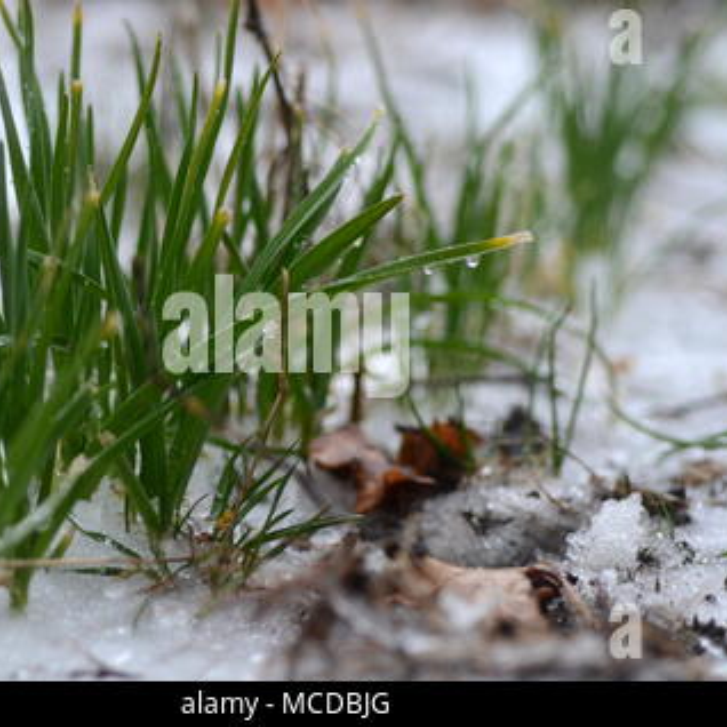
The camera is separated from the brown dead leaf @ (x=497, y=593) by 45.4 centimetres.
